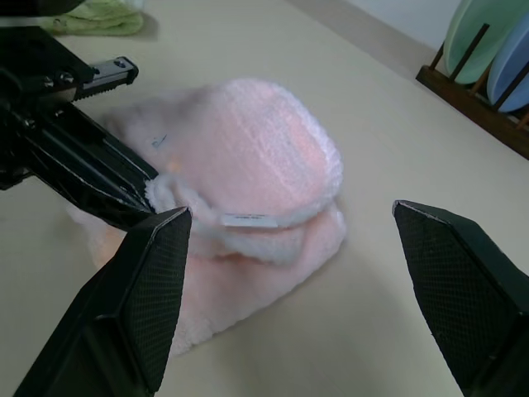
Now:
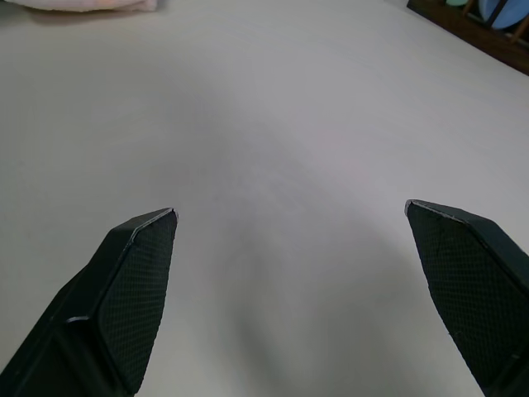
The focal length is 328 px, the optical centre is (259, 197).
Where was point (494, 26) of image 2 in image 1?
[500, 109]
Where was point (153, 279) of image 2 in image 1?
on the gripper
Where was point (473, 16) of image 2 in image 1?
[480, 96]
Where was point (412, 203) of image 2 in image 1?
on the gripper
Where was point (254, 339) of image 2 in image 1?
out of view
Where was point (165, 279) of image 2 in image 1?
on the gripper
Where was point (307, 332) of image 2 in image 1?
out of view
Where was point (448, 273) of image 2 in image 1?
on the gripper
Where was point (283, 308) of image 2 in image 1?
out of view
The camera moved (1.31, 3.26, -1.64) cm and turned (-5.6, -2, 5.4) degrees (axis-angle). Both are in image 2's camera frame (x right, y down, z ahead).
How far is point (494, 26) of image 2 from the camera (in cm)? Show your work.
Same point in image 1: (500, 109)
Lens distortion: small
Without the rotation = (500, 109) rotated by (5.6, 2, -5.4) degrees = (516, 46)
Disparity in x = 516 − 494 = 22 px
Pixels from centre = 516 − 259 = 257 px
Depth = (focal length × move right − pixels from centre × move ahead) ÷ disparity = (328 × 1.31 − 257 × (-1.64)) ÷ 22 = (429.68 − (-421.48)) ÷ 22 = 851.16 ÷ 22 = 38.7 cm
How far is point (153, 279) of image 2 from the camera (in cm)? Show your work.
Same point in image 1: it moves with the camera, so can't triangulate
Depth by eye ≈ 8.2 cm
